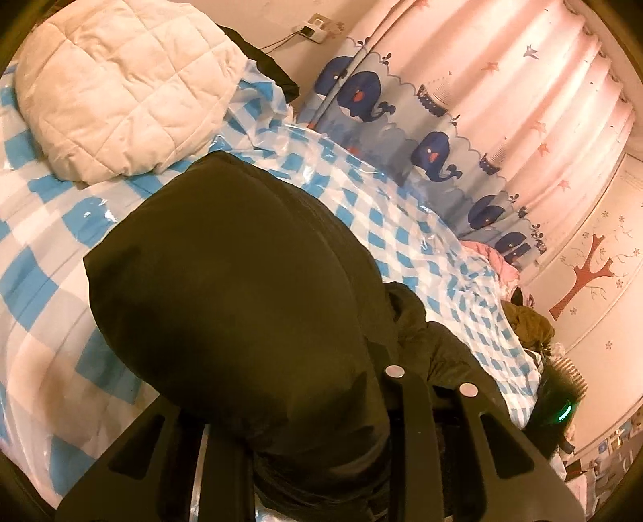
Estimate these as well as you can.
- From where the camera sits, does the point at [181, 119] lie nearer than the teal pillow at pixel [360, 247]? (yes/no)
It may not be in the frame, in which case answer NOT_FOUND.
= NOT_FOUND
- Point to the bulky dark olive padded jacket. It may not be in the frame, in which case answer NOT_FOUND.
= [240, 281]
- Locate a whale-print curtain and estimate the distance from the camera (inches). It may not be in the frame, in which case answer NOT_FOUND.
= [442, 121], 33 inches
